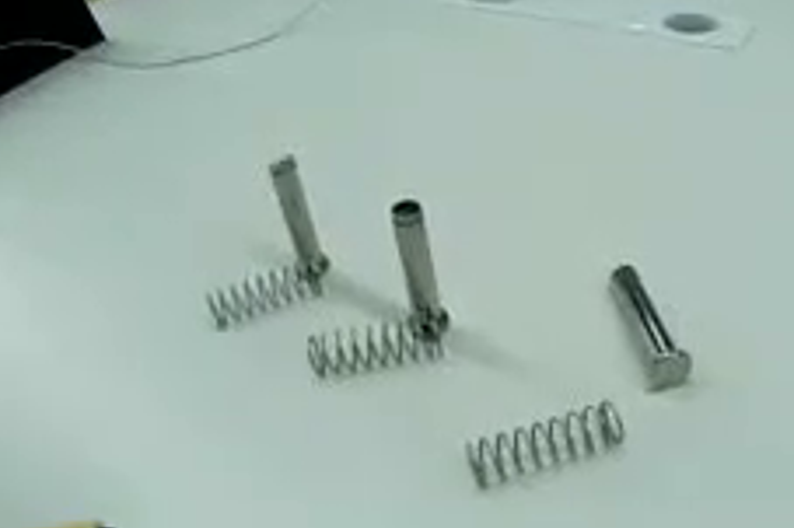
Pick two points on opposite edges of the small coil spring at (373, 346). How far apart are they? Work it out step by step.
Physical size ~ 5.0 cm
Edge pixels: (309, 359), (433, 335)
Apparent size = sqrt((433 - 309)**2 + (359 - 335)**2) = 126 px
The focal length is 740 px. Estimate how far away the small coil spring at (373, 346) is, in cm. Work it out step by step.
Depth = focal length * physical size / apparent size = 740 * 5.0 / 126 = 29.4 cm
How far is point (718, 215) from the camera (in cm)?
33.4
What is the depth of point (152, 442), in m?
0.250
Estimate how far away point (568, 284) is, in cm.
30.6
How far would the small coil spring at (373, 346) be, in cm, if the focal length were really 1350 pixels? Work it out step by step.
Depth = focal length * physical size / apparent size = 1350 * 5.0 / 126 = 53.6 cm
